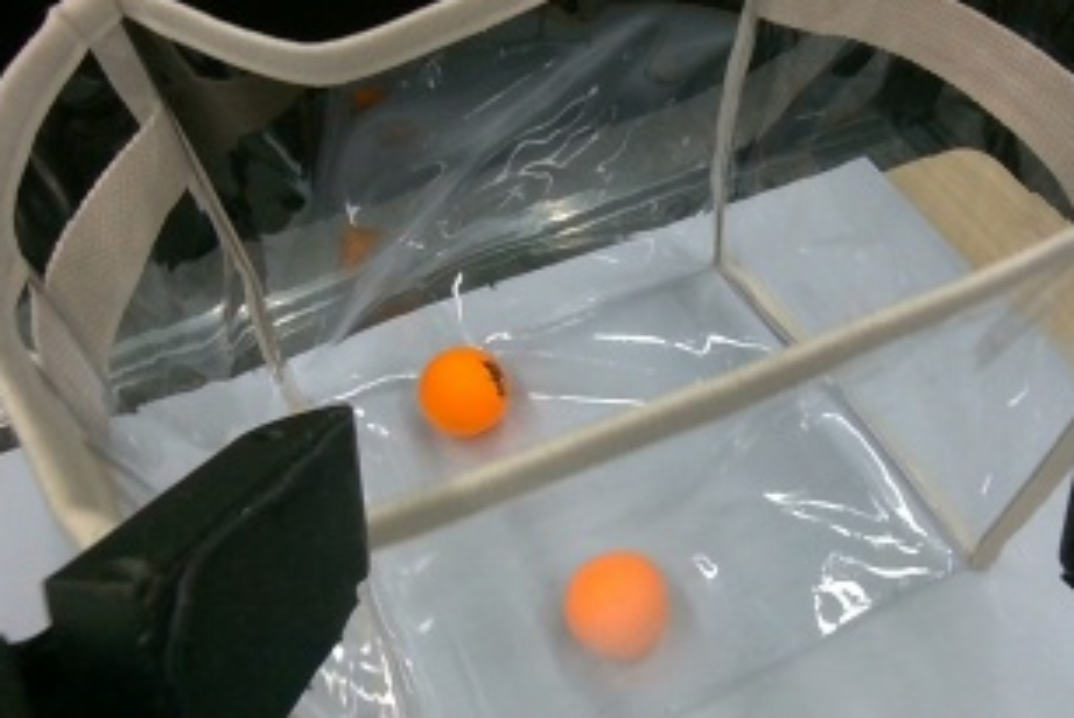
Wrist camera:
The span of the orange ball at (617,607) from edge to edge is 1.6 inches.
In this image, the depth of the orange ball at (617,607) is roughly 11.3 inches.
